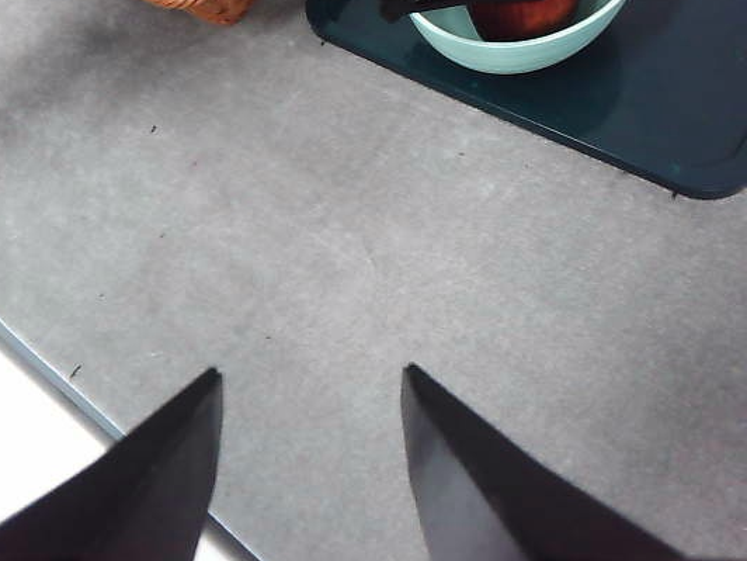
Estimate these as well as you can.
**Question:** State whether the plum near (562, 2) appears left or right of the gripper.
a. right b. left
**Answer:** a.

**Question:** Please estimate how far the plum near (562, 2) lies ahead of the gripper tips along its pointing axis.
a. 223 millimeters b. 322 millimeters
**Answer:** a.

